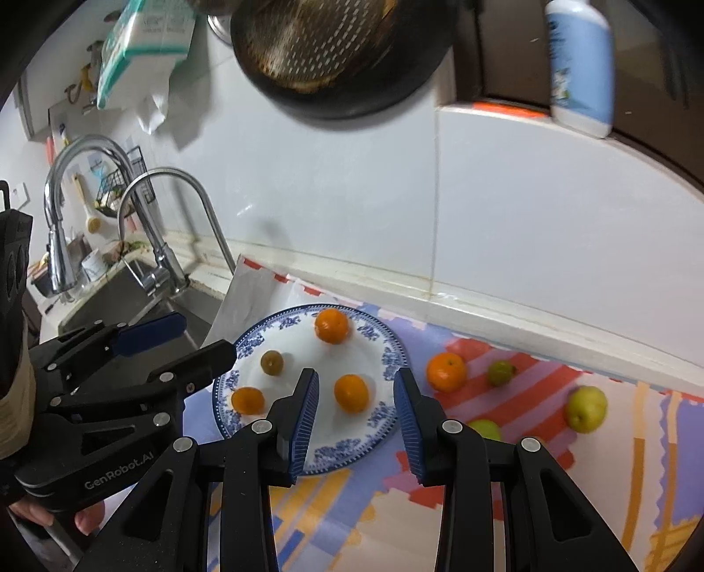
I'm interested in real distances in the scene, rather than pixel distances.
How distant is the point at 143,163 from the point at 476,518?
0.785m

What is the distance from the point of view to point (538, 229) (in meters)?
0.199

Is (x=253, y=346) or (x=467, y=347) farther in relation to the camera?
(x=253, y=346)

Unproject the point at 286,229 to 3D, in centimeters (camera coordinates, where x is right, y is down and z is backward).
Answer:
(-9.7, -10.3, -36.3)

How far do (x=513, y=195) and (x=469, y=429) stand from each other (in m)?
0.206

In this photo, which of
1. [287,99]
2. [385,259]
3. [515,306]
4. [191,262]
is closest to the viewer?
[287,99]

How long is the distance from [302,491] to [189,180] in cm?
32.9

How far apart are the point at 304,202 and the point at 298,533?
35.7 centimetres

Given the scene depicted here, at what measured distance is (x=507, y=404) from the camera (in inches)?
9.35

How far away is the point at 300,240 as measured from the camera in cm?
36.6

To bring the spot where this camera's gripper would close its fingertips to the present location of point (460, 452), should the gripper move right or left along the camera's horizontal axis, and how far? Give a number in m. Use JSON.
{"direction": "right", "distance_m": 0.028}

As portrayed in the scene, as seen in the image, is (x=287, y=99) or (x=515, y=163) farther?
(x=287, y=99)

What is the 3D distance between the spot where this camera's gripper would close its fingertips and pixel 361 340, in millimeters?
189

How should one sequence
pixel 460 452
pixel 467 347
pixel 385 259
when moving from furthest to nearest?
pixel 385 259
pixel 467 347
pixel 460 452

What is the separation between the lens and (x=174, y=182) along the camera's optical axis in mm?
434

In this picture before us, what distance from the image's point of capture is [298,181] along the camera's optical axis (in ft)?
0.980

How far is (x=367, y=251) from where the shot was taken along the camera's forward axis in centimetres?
32.2

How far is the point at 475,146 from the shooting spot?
0.600ft

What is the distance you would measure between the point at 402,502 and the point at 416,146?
12.25 inches

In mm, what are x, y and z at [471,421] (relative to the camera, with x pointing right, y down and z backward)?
(113, 116, -232)

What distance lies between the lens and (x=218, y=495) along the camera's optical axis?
0.188 meters

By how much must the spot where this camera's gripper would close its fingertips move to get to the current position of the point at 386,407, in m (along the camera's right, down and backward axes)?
(0.028, 0.064, -0.117)

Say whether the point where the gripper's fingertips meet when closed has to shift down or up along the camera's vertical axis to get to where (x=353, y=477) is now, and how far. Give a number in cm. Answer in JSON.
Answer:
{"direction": "down", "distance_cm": 12.0}

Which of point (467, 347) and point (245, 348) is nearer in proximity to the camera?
point (467, 347)

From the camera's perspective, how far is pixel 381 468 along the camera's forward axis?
8.29 inches

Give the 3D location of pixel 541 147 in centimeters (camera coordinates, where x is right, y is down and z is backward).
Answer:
(14.8, -12.4, -15.2)

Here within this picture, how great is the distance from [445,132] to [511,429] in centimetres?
28.2
